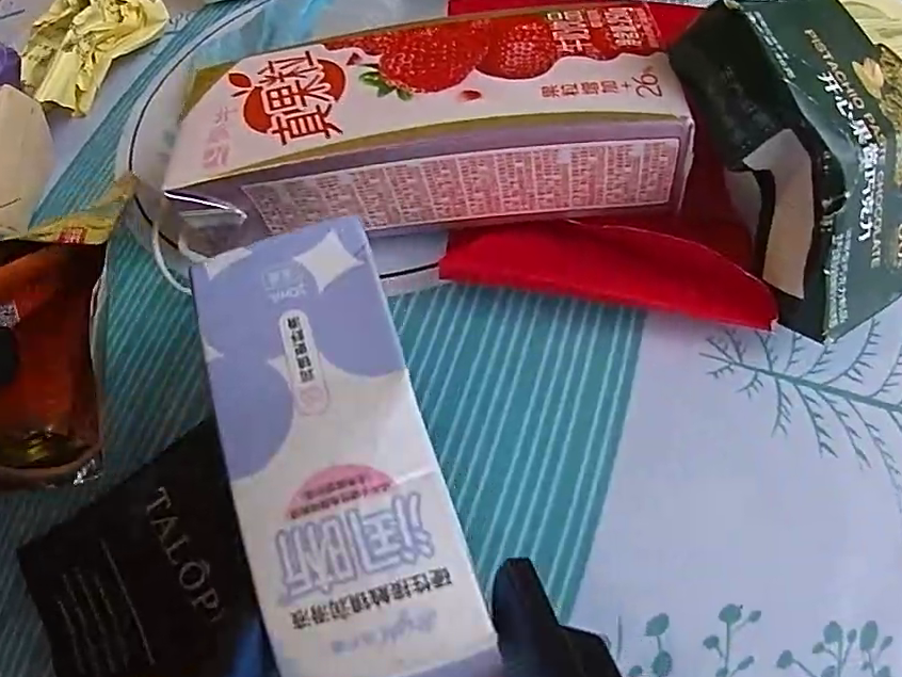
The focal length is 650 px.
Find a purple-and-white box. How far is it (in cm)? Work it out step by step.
Position in the image: (334, 481)
Endpoints: (251, 571), (454, 510)
Span in the image = √((454 - 251)² + (571 - 510)²) = 212 px
True span ≈ 3.5 cm
Depth = focal length · true span / span in the image = 650 · 3.5 / 212 = 10.7 cm
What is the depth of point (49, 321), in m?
0.144
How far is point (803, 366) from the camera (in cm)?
15.2
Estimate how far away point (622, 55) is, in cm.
13.8
